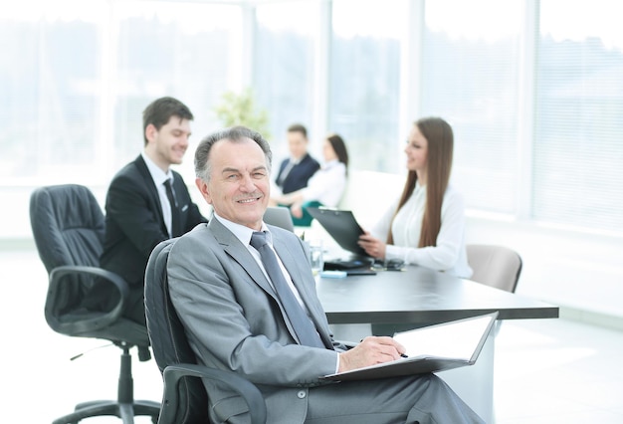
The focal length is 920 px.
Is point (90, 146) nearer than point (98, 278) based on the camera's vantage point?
No

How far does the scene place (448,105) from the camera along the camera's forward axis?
8.88 m

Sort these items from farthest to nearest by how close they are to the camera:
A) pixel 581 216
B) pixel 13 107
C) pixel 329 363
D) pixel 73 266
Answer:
1. pixel 13 107
2. pixel 581 216
3. pixel 73 266
4. pixel 329 363

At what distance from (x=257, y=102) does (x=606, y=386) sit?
24.1 ft

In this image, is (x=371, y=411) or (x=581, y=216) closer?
(x=371, y=411)

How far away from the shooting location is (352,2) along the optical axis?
10.4m

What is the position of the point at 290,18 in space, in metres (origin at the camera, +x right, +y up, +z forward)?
(-0.27, 2.42, 11.43)

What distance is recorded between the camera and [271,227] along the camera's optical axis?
3.01 m

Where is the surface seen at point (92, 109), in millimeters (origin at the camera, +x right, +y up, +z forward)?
(-2703, 1257, 11273)

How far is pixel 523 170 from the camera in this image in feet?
25.8

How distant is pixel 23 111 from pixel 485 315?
8.78 meters

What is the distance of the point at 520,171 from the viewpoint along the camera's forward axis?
7.89 meters

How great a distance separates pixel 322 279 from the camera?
400cm

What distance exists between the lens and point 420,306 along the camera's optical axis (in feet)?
11.1

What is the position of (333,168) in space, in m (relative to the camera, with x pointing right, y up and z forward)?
(0.23, 0.44, 9.25)

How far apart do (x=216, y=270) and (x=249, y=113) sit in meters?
8.66

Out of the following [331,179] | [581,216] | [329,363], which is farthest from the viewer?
[331,179]

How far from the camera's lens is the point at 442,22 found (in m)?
8.91

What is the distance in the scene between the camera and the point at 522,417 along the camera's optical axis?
468 centimetres

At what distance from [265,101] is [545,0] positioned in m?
4.85

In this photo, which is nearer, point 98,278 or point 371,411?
point 371,411

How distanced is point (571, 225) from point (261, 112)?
4.76 m

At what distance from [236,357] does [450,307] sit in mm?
1124
